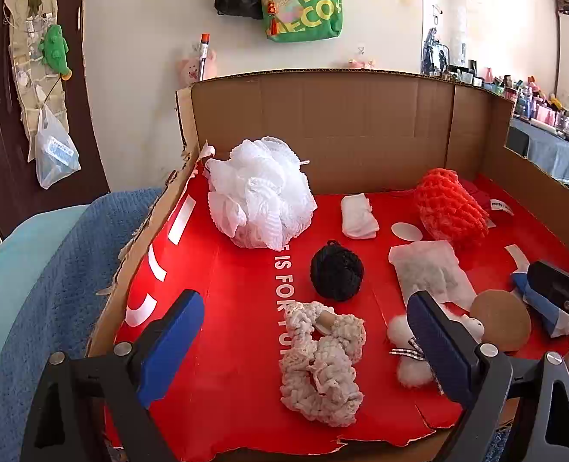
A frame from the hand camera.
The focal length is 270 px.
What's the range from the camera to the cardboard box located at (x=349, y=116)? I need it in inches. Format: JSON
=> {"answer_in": 9.6}
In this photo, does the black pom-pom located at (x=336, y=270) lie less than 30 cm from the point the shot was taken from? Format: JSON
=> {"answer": true}
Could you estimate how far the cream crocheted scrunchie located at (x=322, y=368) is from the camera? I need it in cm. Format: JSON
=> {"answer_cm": 10.6}
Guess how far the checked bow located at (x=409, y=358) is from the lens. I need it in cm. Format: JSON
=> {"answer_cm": 11.9}
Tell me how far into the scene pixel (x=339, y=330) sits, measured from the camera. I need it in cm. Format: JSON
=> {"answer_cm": 13.7}
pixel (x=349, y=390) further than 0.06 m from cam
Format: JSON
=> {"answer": true}
